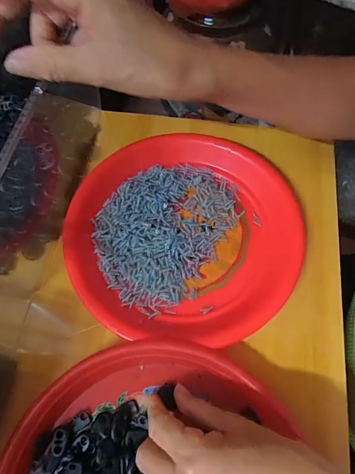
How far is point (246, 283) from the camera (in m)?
0.32
